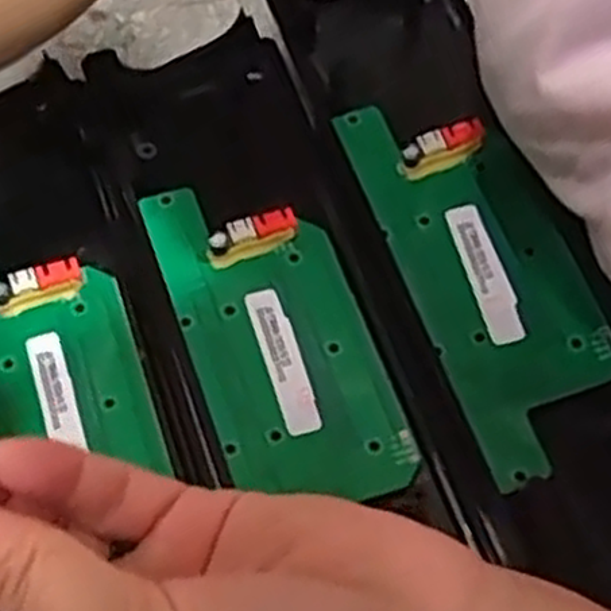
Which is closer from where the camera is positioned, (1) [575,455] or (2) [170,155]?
(1) [575,455]

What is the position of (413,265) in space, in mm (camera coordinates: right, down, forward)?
(34, -11, 311)

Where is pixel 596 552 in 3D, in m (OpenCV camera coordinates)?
(0.084, 0.071, 0.273)

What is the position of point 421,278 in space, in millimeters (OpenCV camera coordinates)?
(36, -7, 309)

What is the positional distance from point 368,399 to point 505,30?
103mm

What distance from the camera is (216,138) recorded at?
34.3cm

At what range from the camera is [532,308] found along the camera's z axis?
0.302m

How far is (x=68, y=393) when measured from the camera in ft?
0.923

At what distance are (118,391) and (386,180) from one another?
0.374 ft

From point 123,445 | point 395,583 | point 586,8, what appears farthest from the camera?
point 123,445

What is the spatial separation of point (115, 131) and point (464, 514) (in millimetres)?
175

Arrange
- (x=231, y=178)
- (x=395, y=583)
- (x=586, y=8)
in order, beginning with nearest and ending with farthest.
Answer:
(x=395, y=583), (x=586, y=8), (x=231, y=178)

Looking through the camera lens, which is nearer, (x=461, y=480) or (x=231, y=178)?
(x=461, y=480)

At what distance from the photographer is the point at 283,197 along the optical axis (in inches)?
13.32

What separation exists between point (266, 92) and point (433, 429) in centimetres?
13.4

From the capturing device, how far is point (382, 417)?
28.2cm

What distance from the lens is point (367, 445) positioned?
0.277m

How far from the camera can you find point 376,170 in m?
0.329

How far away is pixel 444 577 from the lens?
0.181m

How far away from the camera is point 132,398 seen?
28.2cm

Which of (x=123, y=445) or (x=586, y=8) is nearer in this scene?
(x=586, y=8)

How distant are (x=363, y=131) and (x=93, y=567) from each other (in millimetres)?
204

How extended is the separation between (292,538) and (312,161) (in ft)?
0.588
